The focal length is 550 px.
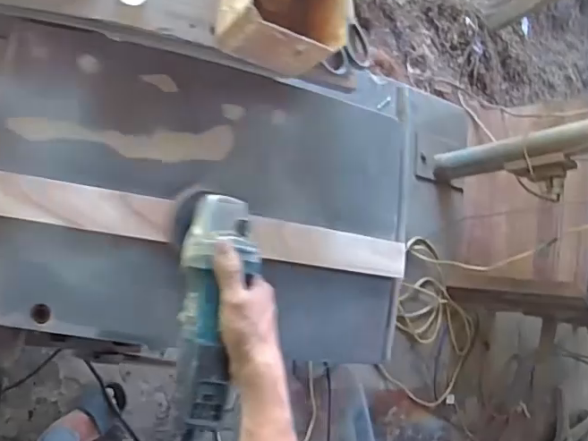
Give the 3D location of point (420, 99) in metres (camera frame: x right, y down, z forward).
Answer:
(0.491, -0.429, 1.974)

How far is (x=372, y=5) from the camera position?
2021mm

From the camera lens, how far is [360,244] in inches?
30.54

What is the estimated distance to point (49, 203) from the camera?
1.859ft

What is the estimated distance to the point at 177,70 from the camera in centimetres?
66.7

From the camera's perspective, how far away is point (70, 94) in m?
0.60

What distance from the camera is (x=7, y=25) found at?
0.56 metres

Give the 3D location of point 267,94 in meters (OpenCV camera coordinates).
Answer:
(-0.031, -0.166, 0.729)

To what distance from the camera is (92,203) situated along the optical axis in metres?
0.59

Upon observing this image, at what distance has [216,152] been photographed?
68.4 cm

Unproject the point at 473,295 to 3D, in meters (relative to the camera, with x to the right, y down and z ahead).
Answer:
(0.685, 0.263, 1.954)

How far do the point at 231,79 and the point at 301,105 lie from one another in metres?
0.11

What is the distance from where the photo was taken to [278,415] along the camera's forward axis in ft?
1.65
